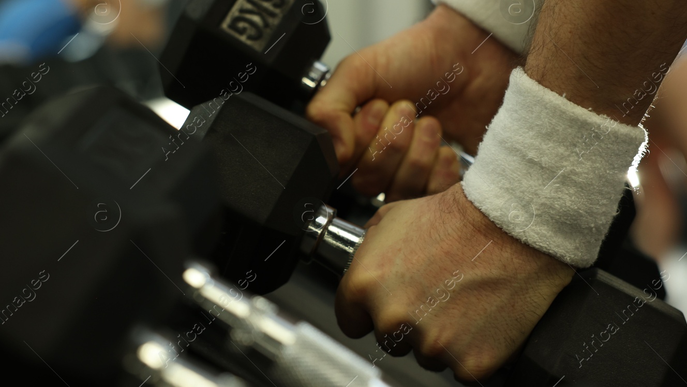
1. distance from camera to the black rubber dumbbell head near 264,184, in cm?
Somewhere near 34.6 centimetres.
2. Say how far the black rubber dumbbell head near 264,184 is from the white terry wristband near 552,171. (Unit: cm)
I'd say 12.9 centimetres.
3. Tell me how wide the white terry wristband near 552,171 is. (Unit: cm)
The white terry wristband near 552,171: about 8.0 centimetres.
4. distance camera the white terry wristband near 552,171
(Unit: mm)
Approximately 331 millimetres.
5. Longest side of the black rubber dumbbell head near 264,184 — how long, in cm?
That's around 9.0 centimetres.
